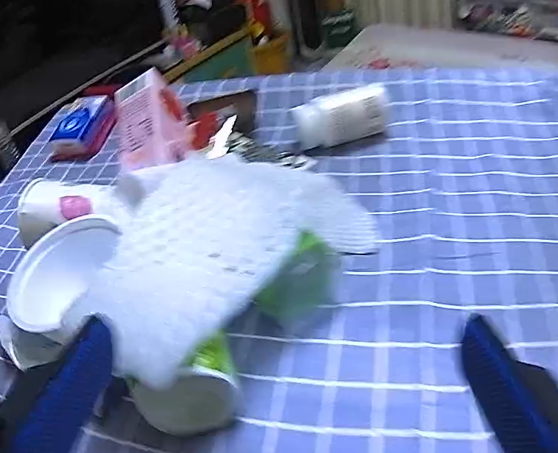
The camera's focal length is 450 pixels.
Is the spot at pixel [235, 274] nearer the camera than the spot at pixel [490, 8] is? yep
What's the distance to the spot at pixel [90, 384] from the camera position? 0.10 meters
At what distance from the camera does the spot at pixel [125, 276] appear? 0.21 meters
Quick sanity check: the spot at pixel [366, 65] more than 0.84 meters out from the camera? yep
